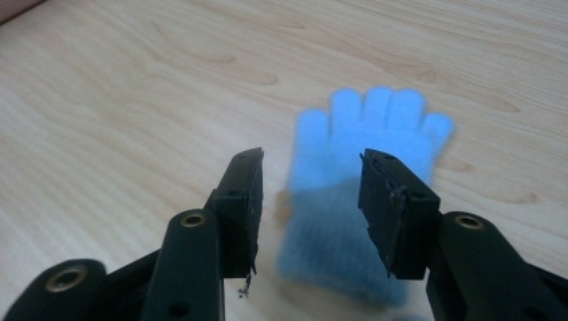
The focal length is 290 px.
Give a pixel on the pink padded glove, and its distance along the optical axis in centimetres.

I can't spot any pink padded glove.

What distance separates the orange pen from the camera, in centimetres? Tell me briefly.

I don't see any orange pen in this image.

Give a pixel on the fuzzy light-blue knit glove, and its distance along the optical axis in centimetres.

335,185, 15.1 cm

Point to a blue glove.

328,209

